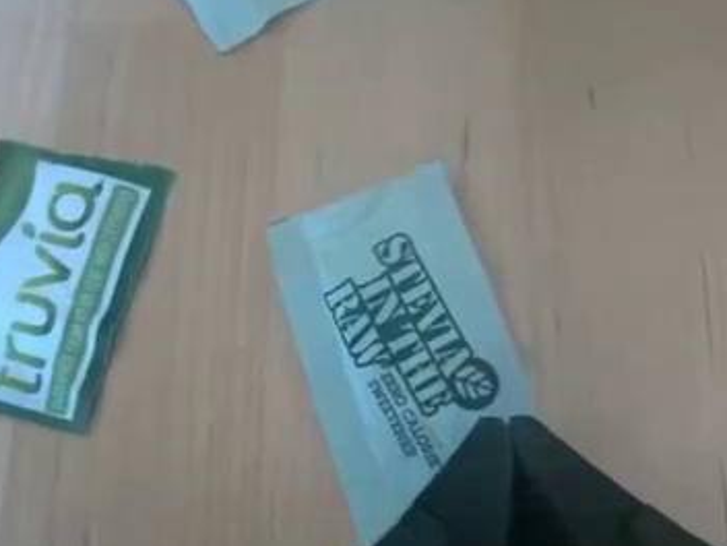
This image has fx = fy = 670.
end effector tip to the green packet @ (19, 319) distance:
0.08 m
